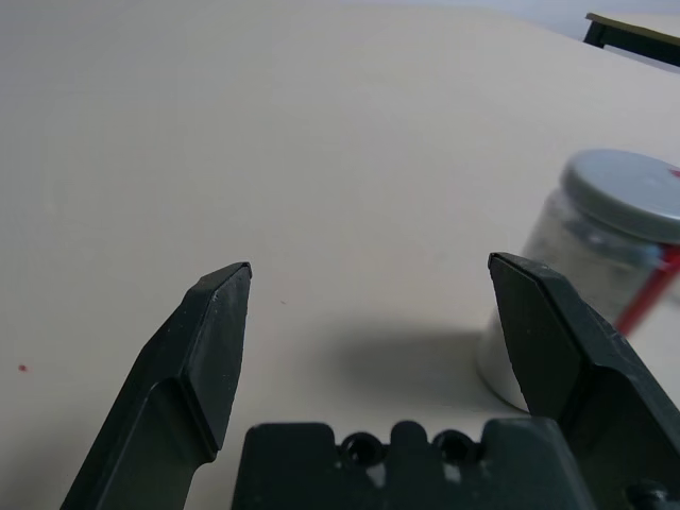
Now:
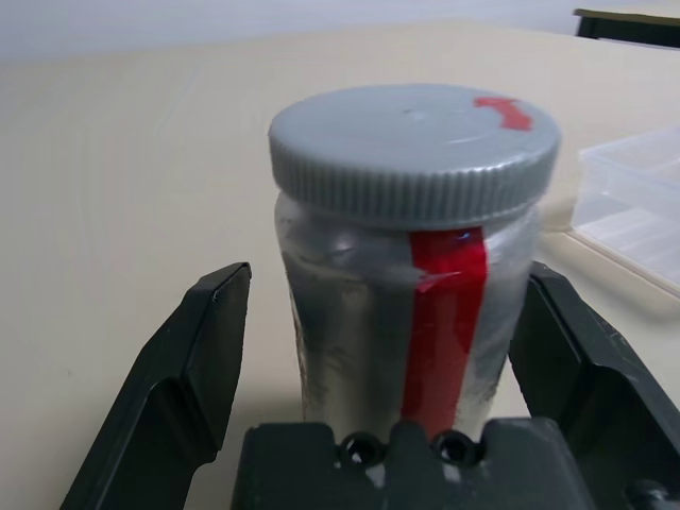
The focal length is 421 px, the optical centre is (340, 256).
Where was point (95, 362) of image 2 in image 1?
[301, 304]
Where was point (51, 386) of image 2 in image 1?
[279, 318]
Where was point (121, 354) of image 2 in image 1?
[318, 299]
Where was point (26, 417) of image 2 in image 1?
[272, 337]
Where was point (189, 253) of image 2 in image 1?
[334, 224]
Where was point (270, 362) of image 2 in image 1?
[429, 314]
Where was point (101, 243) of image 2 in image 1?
[258, 208]
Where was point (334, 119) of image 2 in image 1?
[625, 188]
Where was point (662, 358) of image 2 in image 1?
out of view
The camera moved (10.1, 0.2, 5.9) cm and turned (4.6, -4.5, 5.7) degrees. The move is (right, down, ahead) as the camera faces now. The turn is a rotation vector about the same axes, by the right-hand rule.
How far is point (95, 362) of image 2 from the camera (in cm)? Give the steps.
Same point in image 1: (301, 304)
Lens distortion: small
Without the rotation = (301, 304) rotated by (-4.6, 4.5, -5.7) degrees = (341, 340)
Disparity in x = 341 - 95 = 246 px
Pixels from centre = 341 - 340 = 1 px
Depth = (focal length * move right - pixels from centre * move ahead) / disparity = (421 * 10.1 - 1 * 5.9) / 246 = (4252.1 - 5.9) / 246 = 4246.2 / 246 = 17.3 cm
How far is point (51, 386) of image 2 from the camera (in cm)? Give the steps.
Same point in image 1: (279, 318)
Lens distortion: small
Without the rotation = (279, 318) rotated by (-4.6, 4.5, -5.7) degrees = (320, 357)
Disparity in x = 320 - 51 = 269 px
Pixels from centre = 320 - 340 = -20 px
Depth = (focal length * move right - pixels from centre * move ahead) / disparity = (421 * 10.1 - (-20) * 5.9) / 269 = (4252.1 - (-118)) / 269 = 4370.1 / 269 = 16.2 cm
